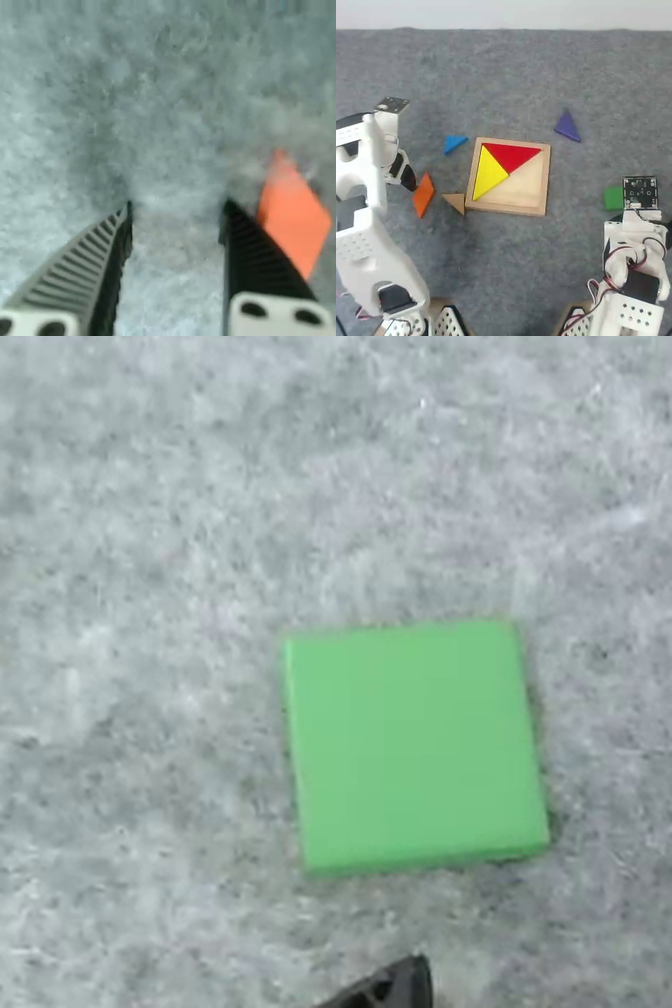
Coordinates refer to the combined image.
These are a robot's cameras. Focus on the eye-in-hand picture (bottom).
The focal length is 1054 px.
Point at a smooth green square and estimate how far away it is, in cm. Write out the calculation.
Pixel: (415, 746)
Edge pixels: (292, 756), (535, 734)
Size in the image = sqrt((535 - 292)^2 + (756 - 734)^2) = 244 px
True size: about 3.6 cm
Distance from the camera = focal length * true size / size in the image = 1054 * 3.6 / 244 = 15.6 cm
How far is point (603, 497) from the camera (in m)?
0.182
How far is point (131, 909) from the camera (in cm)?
15.1
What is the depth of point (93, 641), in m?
0.161
